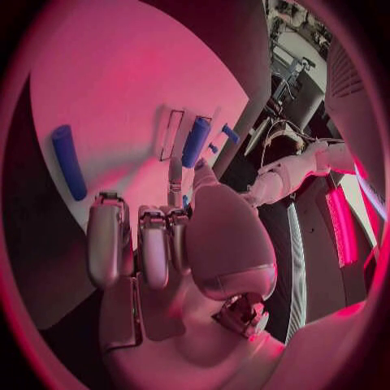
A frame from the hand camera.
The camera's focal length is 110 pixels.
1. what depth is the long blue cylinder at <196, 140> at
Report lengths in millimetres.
Approximately 138 mm.
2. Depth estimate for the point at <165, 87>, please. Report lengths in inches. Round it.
Approximately 3 in.
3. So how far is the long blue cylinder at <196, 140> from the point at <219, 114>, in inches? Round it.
Approximately 4 in.
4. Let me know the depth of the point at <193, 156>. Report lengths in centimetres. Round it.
Approximately 15 cm.
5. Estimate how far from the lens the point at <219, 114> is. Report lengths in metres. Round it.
Approximately 0.19 m.
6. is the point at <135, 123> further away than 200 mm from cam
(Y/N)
N.
